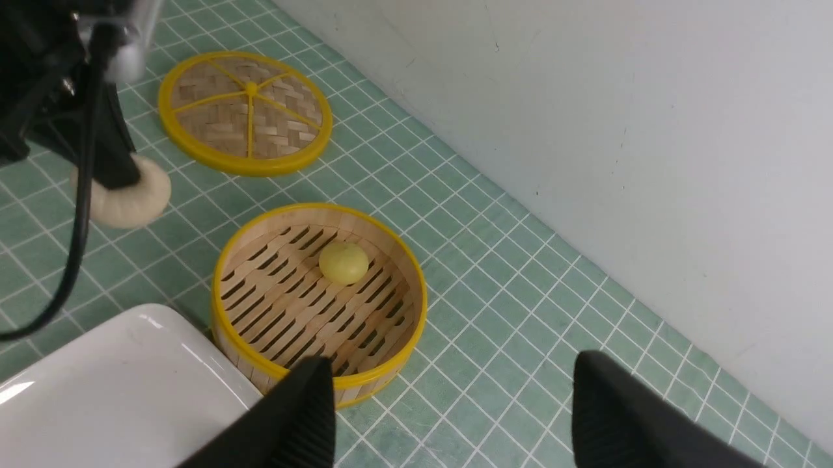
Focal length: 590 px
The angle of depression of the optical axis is 47°.
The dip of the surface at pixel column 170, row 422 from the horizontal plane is 2°.
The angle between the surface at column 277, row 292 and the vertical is 89°.
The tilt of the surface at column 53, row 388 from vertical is 65°.
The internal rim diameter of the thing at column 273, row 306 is 22cm.
